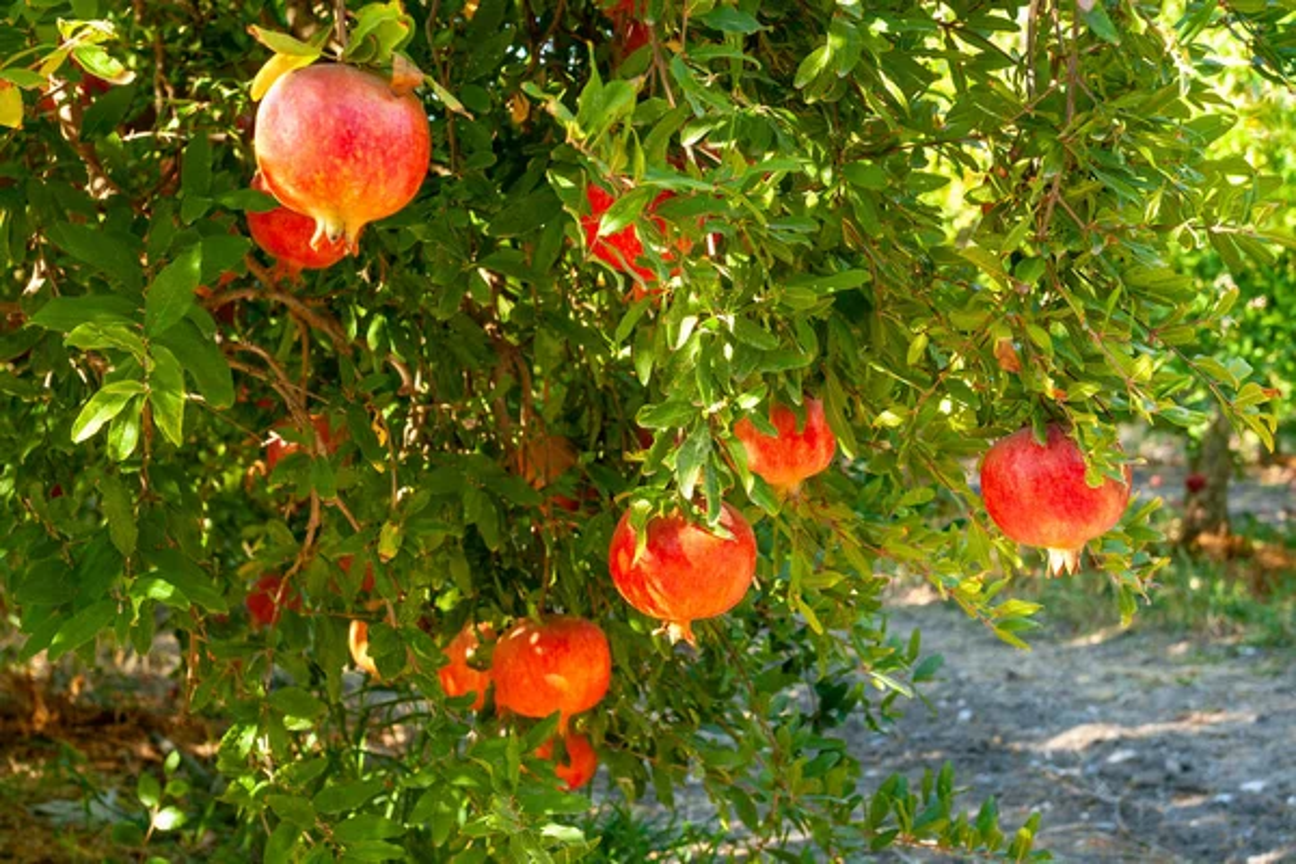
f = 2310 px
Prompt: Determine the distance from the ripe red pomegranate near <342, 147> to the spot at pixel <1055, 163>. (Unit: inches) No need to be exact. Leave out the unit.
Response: 17

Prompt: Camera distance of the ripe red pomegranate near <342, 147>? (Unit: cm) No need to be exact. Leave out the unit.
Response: 118

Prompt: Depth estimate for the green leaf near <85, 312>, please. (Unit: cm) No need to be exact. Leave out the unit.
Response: 130

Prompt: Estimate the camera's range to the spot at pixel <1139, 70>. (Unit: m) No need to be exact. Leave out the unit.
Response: 1.46

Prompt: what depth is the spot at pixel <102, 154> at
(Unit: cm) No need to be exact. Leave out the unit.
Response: 173

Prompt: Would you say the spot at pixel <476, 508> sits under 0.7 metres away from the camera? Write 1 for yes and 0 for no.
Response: 0

